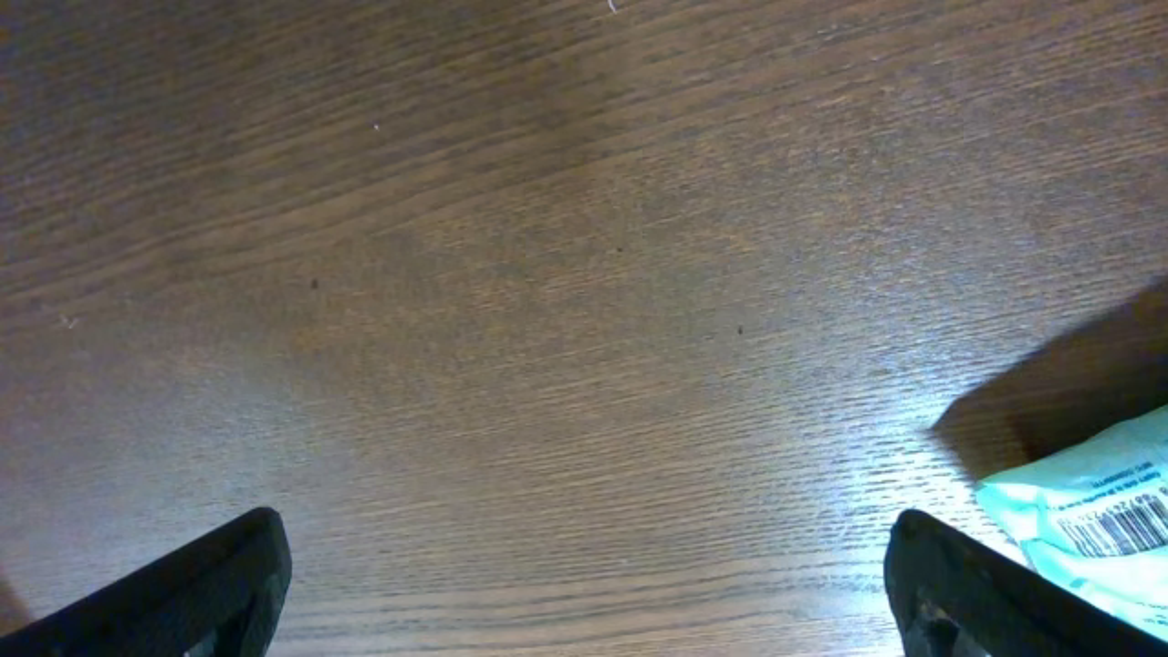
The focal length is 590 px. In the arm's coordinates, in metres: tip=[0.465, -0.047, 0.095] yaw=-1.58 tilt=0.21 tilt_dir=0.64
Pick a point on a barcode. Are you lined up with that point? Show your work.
Barcode: pixel (1095, 502)
Spot straight below the gripper: (619, 353)
Offset right in the image ~ 0.129 m
Offset up in the image ~ -0.026 m
Image right, in the arm's axes = (cos(yaw), sin(yaw)) = (cos(-1.58), sin(-1.58)) = (-0.009, -1.000)
Image up, in the arm's axes = (-sin(yaw), cos(yaw)) = (1.000, -0.009)
Move = offset right * image right + offset up * image up = 0.129 * (-0.009, -1.000) + (-0.026) * (1.000, -0.009) = (-0.027, -0.129) m
New position = tip + move = (0.465, -0.047) + (-0.027, -0.129) = (0.438, -0.176) m
Distance to move = sqrt((-0.027)**2 + (-0.129)**2) = 0.132 m
Lined up (within 0.02 m)? 0.132 >= 0.02, so no
